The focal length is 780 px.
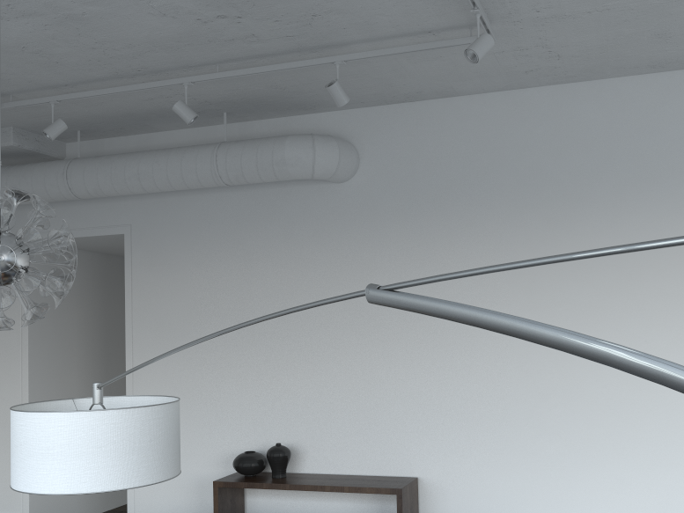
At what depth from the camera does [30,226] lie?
3008mm

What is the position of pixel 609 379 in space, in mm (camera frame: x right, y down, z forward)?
(1713, 788, 4891)

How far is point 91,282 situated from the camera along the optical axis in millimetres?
7347

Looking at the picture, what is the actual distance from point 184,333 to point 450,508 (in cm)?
239

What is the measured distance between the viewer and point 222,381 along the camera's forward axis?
589cm

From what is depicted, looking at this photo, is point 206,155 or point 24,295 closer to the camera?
point 24,295

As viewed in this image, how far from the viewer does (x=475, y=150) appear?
5322 mm

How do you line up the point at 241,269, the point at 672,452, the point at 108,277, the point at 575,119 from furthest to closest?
the point at 108,277, the point at 241,269, the point at 575,119, the point at 672,452

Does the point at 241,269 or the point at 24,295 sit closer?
the point at 24,295

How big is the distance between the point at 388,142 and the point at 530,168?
1022 millimetres

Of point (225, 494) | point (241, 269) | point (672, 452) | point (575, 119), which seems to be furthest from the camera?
point (241, 269)

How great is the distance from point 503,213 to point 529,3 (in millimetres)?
1675

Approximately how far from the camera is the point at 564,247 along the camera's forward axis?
5.06 metres

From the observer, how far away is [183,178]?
18.6ft

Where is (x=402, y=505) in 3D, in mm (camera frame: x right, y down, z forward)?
(385, 1583, 4888)

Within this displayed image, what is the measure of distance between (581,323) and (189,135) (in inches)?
129

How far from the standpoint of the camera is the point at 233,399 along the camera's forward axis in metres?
5.84

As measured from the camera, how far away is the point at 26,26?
411cm

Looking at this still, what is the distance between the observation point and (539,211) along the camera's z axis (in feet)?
16.9

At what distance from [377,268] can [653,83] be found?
2.19 m

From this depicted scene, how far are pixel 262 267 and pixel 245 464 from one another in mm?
1431

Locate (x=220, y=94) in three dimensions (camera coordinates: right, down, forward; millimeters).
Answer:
(-805, -1076, 5297)

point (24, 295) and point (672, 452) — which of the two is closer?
point (24, 295)
